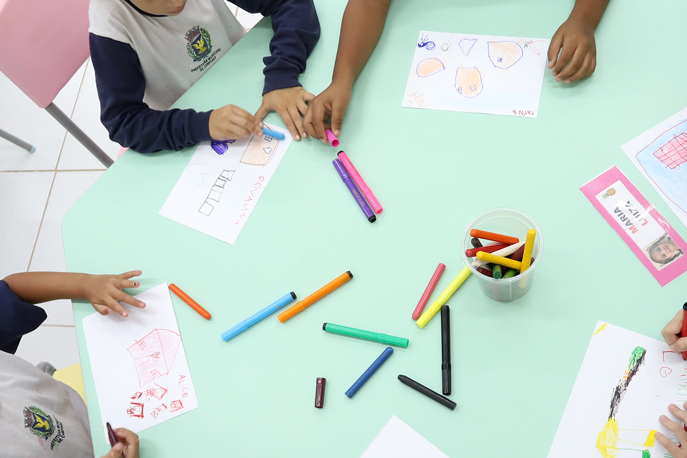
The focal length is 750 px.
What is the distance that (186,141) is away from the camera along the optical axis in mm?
1437

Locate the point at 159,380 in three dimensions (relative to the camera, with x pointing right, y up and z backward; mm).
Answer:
(-296, -247, -1215)

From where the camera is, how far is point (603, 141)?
1.23m

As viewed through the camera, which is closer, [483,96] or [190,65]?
[483,96]

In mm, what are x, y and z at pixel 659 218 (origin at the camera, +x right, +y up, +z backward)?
(485, 15, -1140)

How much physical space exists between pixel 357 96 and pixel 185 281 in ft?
1.51

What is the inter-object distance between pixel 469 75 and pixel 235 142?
1.46 ft

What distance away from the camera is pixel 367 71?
4.73ft

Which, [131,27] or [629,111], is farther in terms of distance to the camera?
[131,27]

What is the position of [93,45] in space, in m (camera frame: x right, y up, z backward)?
(-0.50, 0.36, -1.59)

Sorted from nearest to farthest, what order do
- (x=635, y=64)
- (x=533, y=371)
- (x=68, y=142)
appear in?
1. (x=533, y=371)
2. (x=635, y=64)
3. (x=68, y=142)

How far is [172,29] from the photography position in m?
1.68

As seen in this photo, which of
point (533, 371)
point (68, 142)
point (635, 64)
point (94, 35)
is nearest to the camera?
point (533, 371)

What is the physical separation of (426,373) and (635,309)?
12.6 inches

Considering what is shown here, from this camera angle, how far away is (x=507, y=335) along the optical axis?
3.63 ft

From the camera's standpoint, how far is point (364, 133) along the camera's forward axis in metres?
1.36

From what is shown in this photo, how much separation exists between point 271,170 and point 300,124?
97 mm

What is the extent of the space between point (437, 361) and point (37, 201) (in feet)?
5.97

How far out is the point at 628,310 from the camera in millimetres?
1083

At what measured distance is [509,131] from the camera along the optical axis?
1.28m

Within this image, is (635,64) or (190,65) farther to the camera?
(190,65)

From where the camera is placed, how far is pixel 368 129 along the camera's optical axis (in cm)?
137

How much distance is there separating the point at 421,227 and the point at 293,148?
30 centimetres
